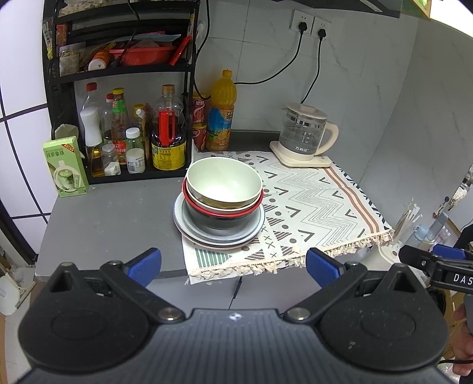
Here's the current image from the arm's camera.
Since the patterned cloth @ (312,207) won't move, the red-rimmed bowl @ (188,198) must go to the right in the image to meet it.
the depth move for the patterned cloth @ (312,207) to reach the green carton @ (61,152), relative to the camera, is closer
Horizontally in the image, the orange juice bottle @ (224,89) is, relative to the black rack @ (107,32), to the right.
In this shot, the vertical image direction of the black rack @ (107,32) with respect to the patterned cloth @ (312,207) is up.
The orange juice bottle @ (224,89) sits, compared with the green carton @ (61,152), to the right in the photo.
the patterned cloth @ (312,207) is the destination; in depth from the camera, the red-rimmed bowl @ (188,198) goes farther
Toward the green carton @ (61,152), the black rack @ (107,32) must move in the image in this vertical direction: down.
Along the image's vertical axis, the red-rimmed bowl @ (188,198) is displaced from the black rack @ (107,32) in this direction: down.
